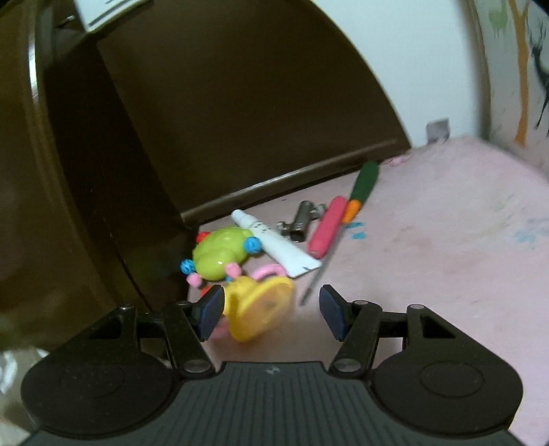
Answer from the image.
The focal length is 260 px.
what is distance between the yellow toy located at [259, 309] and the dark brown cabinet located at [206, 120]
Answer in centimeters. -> 20.9 centimeters.
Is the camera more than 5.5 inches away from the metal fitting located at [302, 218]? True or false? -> True.
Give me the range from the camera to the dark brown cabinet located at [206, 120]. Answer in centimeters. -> 26.4 centimeters.
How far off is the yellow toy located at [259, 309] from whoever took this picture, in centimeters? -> 17.8 centimeters.
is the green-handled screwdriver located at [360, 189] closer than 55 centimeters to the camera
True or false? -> True.
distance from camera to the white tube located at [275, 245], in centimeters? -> 23.5 centimeters.
